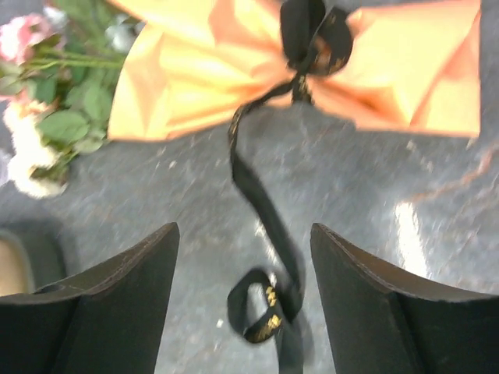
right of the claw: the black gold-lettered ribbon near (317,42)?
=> Yes.
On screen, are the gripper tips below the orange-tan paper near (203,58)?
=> Yes.
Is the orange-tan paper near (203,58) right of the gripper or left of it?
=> Left.
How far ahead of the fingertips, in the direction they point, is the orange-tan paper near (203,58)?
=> Around 20.9cm.
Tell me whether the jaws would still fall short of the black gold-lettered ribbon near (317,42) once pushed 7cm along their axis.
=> Yes.
